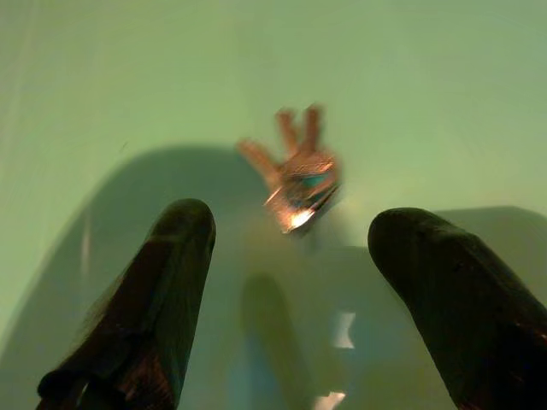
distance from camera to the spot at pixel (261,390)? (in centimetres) 11
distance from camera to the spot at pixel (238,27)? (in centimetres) 19
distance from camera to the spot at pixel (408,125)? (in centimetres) 13
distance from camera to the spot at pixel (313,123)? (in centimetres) 14
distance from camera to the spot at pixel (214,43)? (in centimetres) 19
